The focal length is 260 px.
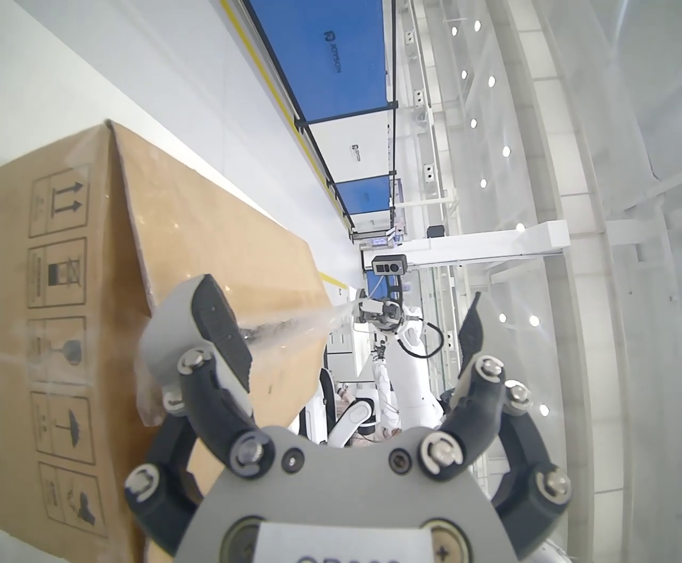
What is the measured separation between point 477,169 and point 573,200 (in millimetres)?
2475

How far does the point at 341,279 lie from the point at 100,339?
4.63m

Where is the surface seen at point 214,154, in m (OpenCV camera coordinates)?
(-0.766, -0.728, 1.430)

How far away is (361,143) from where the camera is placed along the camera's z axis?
3.25 metres

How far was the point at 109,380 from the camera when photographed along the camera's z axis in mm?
112

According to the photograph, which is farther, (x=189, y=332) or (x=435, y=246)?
(x=435, y=246)

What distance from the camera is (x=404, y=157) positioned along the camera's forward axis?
230.89 inches

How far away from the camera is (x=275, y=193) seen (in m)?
2.22

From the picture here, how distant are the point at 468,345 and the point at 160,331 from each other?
0.11 m

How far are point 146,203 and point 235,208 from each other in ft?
0.29

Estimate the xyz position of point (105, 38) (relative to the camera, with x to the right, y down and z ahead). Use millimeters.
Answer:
(-875, -873, 798)

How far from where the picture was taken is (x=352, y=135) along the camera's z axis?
3.10 metres

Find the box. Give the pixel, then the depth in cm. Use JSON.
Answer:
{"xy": [79, 292], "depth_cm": 11.3}

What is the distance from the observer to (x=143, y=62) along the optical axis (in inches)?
38.20

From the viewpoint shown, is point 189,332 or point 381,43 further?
point 381,43

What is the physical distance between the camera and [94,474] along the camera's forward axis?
107 millimetres

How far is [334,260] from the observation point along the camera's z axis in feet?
14.30

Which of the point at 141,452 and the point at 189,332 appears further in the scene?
the point at 141,452
